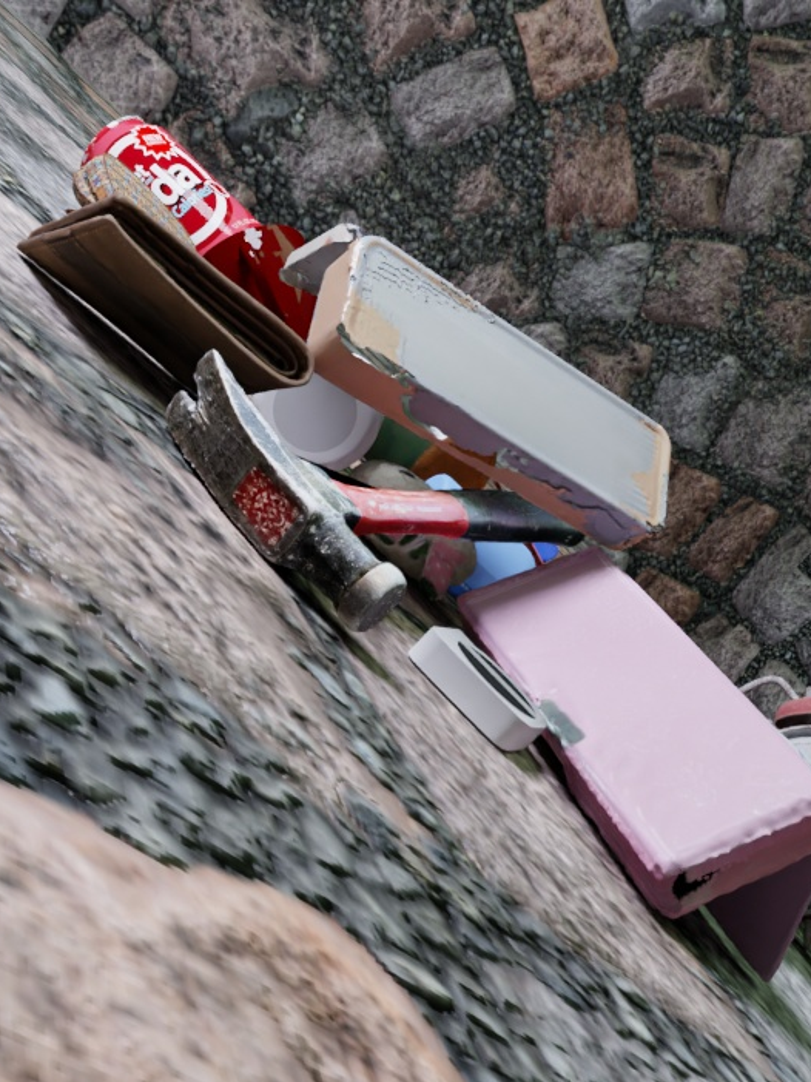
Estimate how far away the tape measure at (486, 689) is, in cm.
62.7
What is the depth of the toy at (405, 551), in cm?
77.7
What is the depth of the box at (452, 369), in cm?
74.6
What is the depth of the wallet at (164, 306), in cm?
65.1
